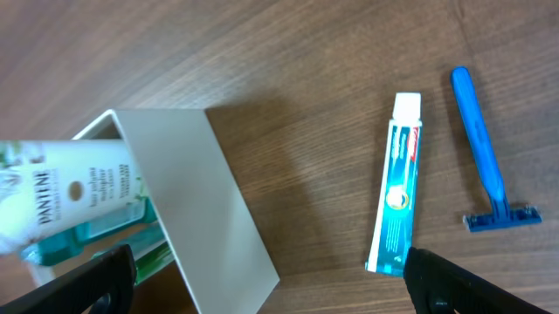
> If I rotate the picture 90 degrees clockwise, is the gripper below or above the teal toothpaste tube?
above
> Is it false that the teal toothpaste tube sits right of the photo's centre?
no
